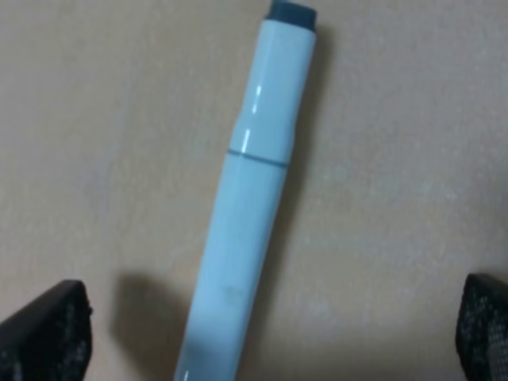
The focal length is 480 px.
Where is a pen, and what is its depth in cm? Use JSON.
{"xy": [247, 206], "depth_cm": 11.2}
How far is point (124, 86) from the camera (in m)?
0.123
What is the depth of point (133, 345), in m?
0.132
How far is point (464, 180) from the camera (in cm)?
12.1
